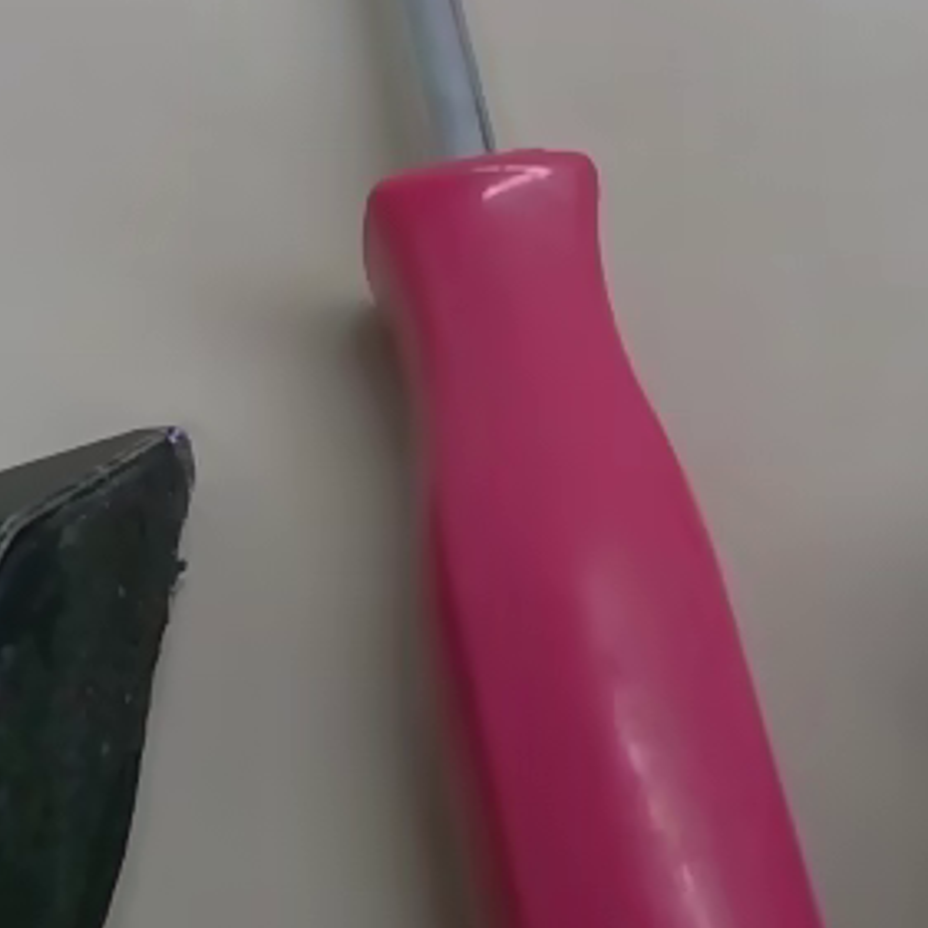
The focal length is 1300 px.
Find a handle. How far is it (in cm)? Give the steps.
Location: (615, 711)
Edges: (449, 729), (747, 668)
Size in pixels = sqrt((747 - 449)^2 + (729 - 668)^2) = 304 px
Real size: about 2.0 cm
Depth = focal length * real size / size in pixels = 1300 * 2.0 / 304 = 8.6 cm
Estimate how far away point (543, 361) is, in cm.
9.0
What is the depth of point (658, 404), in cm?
10.7
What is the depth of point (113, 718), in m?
0.080
